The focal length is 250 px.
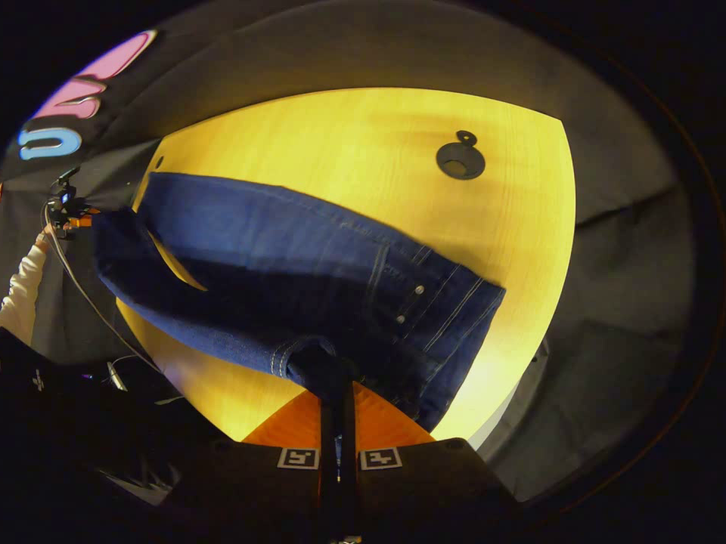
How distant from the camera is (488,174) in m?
0.227

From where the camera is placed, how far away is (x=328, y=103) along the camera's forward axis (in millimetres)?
307

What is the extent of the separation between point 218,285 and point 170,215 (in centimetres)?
27.1

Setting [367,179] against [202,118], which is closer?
[367,179]

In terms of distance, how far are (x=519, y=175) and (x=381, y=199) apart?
17.2 centimetres

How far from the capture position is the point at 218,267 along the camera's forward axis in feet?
1.120

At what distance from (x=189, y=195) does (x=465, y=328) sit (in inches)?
21.44

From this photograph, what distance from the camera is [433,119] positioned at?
0.251 m

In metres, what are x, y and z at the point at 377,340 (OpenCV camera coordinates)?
(0.017, 0.081, 0.245)

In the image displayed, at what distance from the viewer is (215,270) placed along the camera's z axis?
0.343 meters

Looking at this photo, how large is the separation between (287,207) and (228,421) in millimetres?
464

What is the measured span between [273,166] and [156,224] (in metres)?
0.384

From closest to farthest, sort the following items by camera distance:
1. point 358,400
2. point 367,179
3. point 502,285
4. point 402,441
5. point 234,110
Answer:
1. point 402,441
2. point 358,400
3. point 502,285
4. point 367,179
5. point 234,110

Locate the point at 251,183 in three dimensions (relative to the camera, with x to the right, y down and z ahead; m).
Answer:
(-0.173, -0.164, 0.332)

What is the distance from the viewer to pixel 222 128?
394mm

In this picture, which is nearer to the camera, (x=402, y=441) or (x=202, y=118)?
(x=402, y=441)

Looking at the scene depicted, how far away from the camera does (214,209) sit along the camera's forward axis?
0.353 m

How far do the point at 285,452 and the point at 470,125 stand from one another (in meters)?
0.375

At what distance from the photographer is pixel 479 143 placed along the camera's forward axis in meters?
0.230

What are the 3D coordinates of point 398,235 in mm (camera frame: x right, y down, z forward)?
(38, -44, 253)

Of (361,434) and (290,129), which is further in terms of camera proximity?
(290,129)

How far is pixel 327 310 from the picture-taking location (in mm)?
271

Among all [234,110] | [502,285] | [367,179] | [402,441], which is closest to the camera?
[402,441]
